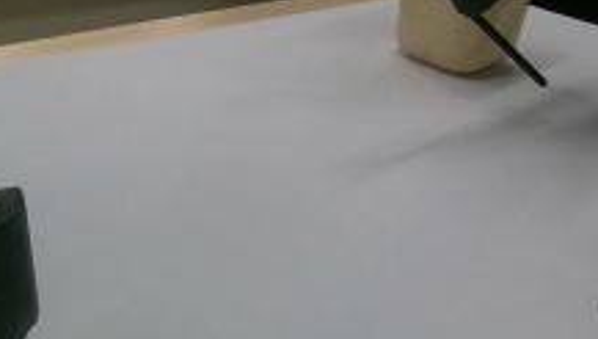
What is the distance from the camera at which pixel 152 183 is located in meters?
0.318

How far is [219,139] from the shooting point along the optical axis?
367mm

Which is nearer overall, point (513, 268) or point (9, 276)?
point (9, 276)

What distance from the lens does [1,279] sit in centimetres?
7.4

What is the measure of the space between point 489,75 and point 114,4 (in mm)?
1348

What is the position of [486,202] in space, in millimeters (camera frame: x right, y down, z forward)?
(102, 18, 334)

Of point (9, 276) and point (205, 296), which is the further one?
point (205, 296)

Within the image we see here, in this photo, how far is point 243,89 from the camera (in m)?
0.435

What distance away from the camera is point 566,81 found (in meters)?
0.503

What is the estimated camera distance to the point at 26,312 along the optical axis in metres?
0.081

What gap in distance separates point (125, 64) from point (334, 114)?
6.69 inches

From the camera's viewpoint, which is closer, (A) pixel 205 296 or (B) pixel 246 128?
(A) pixel 205 296

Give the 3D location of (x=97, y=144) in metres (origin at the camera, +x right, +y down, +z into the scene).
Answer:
(-0.119, -0.015, 0.346)

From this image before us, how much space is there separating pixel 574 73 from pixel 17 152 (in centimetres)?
44.3

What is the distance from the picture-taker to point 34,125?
1.182 feet

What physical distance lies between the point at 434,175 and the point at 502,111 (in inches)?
4.64

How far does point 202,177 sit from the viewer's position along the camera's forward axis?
32.8 cm
